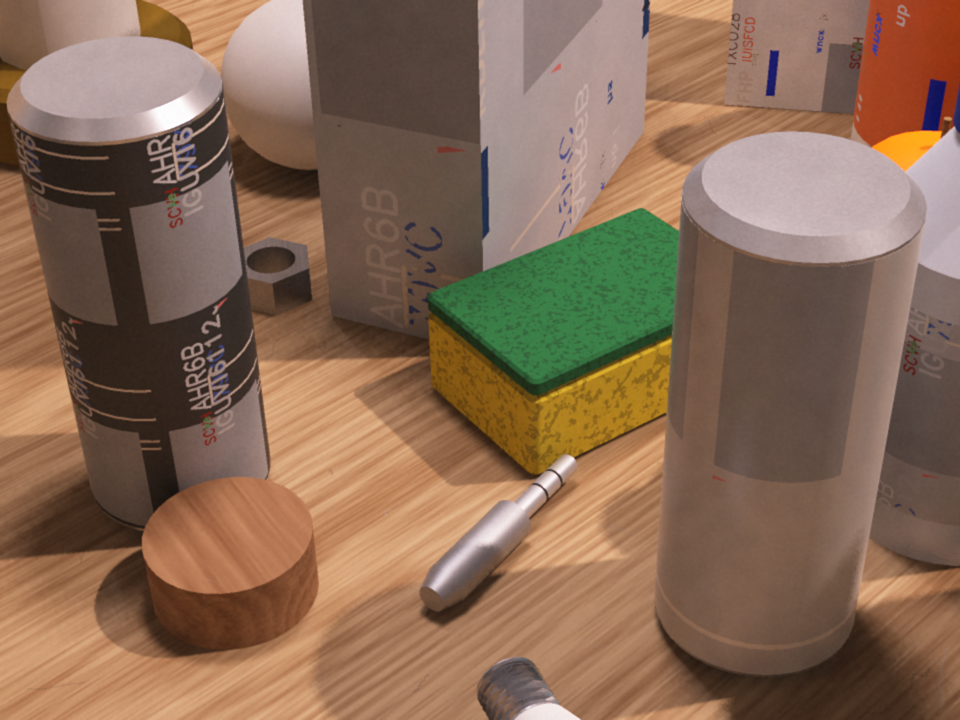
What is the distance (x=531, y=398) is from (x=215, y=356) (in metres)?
0.092

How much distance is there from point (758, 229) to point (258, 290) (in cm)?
24.6

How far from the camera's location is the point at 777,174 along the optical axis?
34.5 centimetres

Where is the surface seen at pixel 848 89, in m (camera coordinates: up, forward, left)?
(0.110, 0.640, -0.150)

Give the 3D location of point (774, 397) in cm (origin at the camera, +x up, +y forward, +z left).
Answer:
(-0.8, 34.6, -6.5)

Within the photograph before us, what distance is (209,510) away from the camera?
42.9 centimetres

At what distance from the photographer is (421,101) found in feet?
1.545

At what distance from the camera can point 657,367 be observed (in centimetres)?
47.5

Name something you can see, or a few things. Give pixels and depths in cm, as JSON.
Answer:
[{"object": "cylinder", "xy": [231, 562], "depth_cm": 41.2}, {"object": "sponge", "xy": [561, 340], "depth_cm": 46.2}]

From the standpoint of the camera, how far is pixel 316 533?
0.451 metres

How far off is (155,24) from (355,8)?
212mm

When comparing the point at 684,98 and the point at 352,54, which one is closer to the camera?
the point at 352,54

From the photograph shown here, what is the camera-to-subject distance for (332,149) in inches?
19.50

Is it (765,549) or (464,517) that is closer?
(765,549)

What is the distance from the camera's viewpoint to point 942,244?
38.6 cm

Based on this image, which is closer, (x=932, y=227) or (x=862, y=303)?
(x=862, y=303)

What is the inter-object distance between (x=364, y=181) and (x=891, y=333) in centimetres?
20.5

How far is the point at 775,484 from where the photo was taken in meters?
0.361
